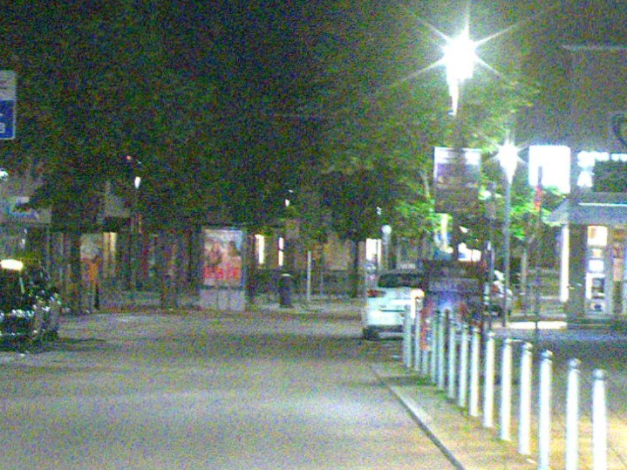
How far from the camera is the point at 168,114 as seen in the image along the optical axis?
7853 centimetres

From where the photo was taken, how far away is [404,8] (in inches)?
3152

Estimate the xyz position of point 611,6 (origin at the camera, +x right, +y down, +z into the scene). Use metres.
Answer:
(7.22, -5.50, 72.54)

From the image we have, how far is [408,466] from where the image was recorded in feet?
78.9

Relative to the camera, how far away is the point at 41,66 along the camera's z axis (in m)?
77.5

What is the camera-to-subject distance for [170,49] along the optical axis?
77871 millimetres

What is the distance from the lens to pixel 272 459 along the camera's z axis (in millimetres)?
24346

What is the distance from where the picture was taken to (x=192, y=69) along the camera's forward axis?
79.7m

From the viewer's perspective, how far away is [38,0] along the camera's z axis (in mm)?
78568

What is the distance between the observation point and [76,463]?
79.0 feet
